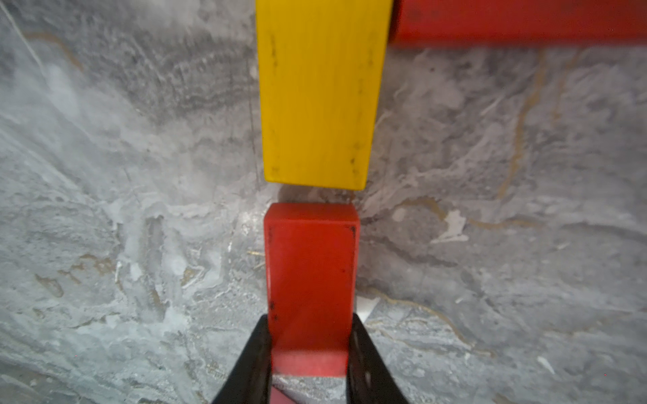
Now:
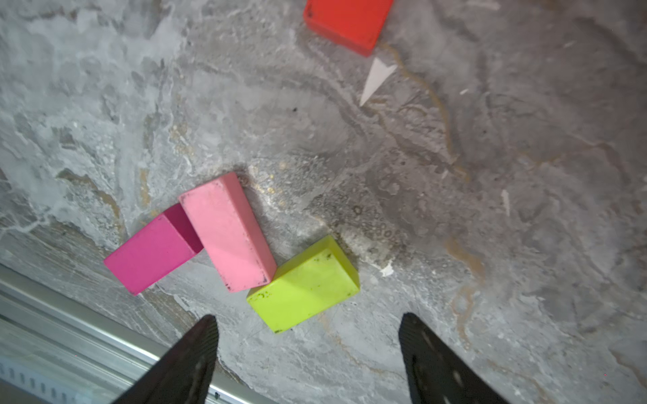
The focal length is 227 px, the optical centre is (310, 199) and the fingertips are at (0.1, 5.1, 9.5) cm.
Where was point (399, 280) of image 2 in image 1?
out of view
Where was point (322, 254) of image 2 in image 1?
out of view
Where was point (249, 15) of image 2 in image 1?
[232, 293]
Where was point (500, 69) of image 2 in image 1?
[491, 278]
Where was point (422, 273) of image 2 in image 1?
out of view
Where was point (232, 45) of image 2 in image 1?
[227, 313]
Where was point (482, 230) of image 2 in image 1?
[528, 386]
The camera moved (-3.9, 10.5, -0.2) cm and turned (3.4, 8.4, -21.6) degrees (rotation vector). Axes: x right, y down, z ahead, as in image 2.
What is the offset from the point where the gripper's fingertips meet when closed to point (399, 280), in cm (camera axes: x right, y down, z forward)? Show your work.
Match in image 1: out of view, so can't triangulate
Depth ≈ 13.2 cm
Right of the camera ≈ 5.2 cm
Down from the camera ≈ 4.4 cm
Offset = (right, down, depth) − fingertips = (5.2, 4.4, 13.2) − (0.1, 5.1, 9.5) = (5.1, -0.7, 3.7) cm
Would the fingertips close on that exact spot? no
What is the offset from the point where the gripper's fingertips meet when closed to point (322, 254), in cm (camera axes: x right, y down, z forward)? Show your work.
Match in image 1: out of view, so can't triangulate
Depth ≈ 11.6 cm
Right of the camera ≈ 0.6 cm
Down from the camera ≈ 2.6 cm
Offset = (right, down, depth) − fingertips = (0.6, 2.6, 11.6) − (0.1, 5.1, 9.5) = (0.5, -2.5, 2.1) cm
Would the fingertips close on that exact spot? no
